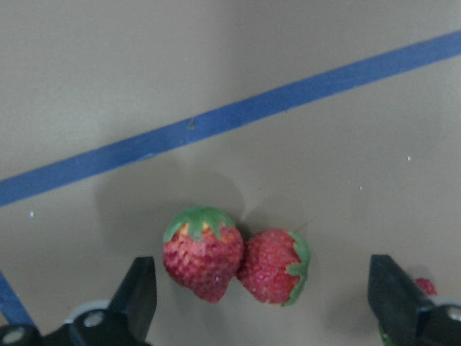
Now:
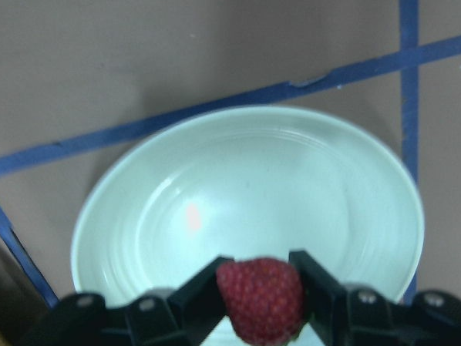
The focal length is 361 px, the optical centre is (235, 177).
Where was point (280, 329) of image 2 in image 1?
moved
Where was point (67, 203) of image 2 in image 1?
out of view
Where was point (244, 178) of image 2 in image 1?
out of view
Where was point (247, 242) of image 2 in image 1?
out of view
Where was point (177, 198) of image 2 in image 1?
out of view
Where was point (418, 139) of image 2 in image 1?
[18, 303]
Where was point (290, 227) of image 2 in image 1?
out of view
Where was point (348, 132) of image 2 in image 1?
out of view
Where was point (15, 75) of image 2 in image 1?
out of view
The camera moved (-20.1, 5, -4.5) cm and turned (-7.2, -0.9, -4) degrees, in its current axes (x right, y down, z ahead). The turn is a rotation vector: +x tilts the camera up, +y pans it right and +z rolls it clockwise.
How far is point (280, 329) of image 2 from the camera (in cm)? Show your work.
Same point in image 1: it moved, so can't triangulate
Estimated depth ~ 11.7 cm
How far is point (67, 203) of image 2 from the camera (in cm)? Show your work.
Same point in image 1: out of view, so can't triangulate
Estimated depth ~ 20.1 cm
